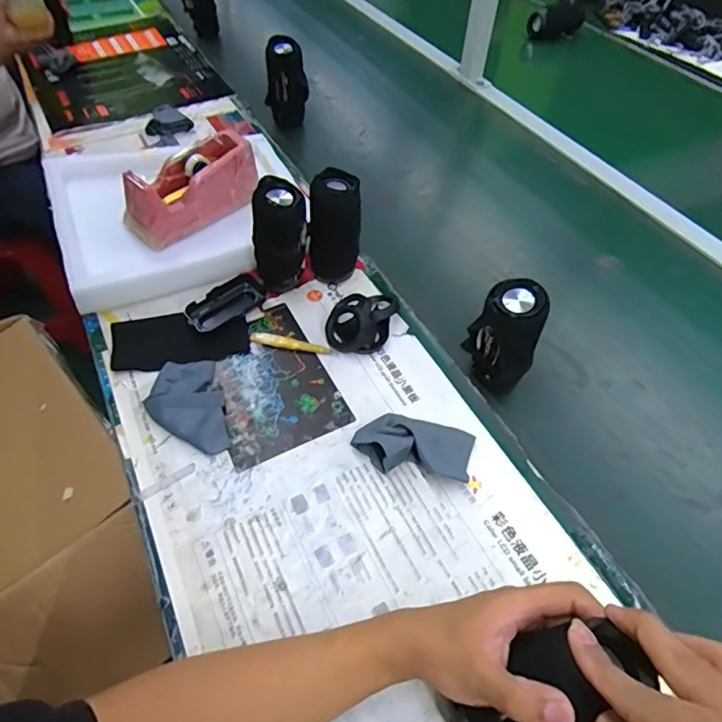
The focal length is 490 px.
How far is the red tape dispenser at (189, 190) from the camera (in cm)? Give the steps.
Endpoints: (123, 219), (255, 163)
Physical size ≈ 21.1 cm
Size in pixels = √((255 − 123)² + (219 − 163)²) = 143 px
Distance = focal length × physical size / size in pixels = 490 × 21.1 / 143 = 72.3 cm
